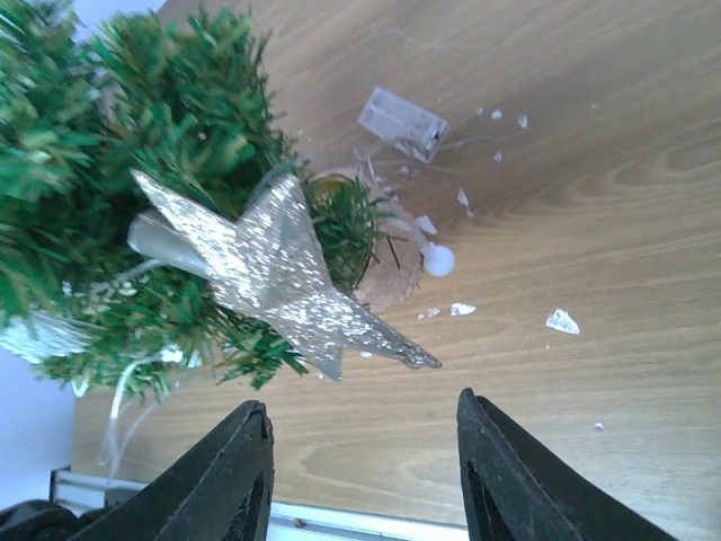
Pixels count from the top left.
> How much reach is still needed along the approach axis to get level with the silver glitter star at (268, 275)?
3.9 cm more.
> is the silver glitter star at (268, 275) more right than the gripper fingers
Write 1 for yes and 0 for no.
0
